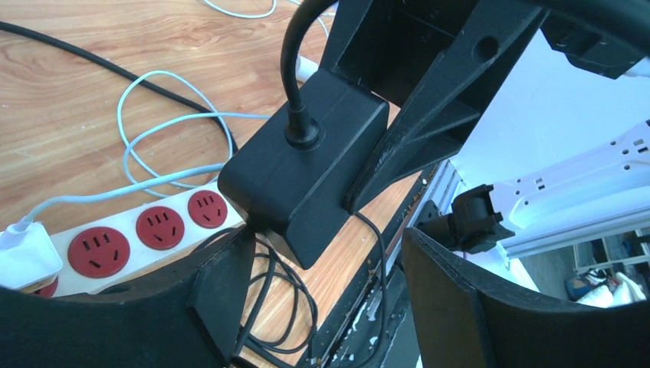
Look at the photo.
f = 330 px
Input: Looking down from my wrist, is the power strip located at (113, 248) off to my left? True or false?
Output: True.
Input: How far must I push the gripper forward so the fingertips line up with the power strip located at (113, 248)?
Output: 33 mm.
